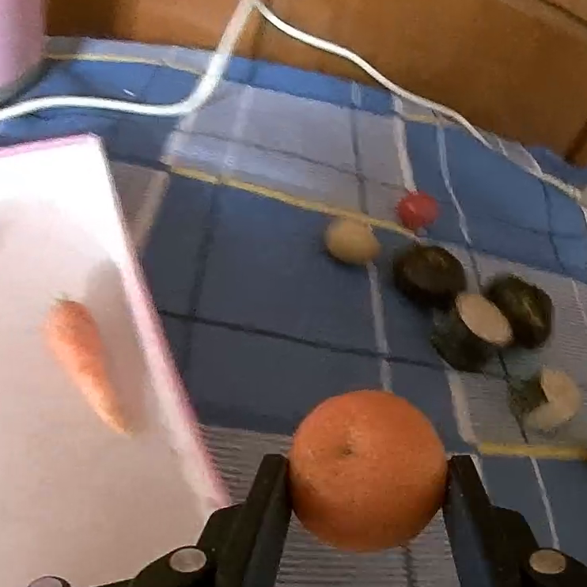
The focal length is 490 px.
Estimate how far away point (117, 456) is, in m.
0.159
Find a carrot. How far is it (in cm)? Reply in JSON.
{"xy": [72, 332], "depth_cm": 16.2}
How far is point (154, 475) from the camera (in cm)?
16.0
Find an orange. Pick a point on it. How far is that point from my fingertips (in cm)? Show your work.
Where the fingertips would meet: at (363, 465), depth: about 13.1 cm
Orange: at (366, 457), depth: about 10.3 cm
Forward = object depth - fingertip depth = 10.3 - 13.1 = -2.8 cm
Right of the fingertips: about 0.1 cm
Down from the fingertips: about -0.9 cm
Straight-line distance = sqrt(forward^2 + right^2 + down^2) = sqrt((-2.8)^2 + 0.1^2 + (-0.9)^2) = 2.9 cm
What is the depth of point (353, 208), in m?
0.312
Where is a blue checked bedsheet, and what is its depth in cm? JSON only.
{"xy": [230, 193], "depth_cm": 27.6}
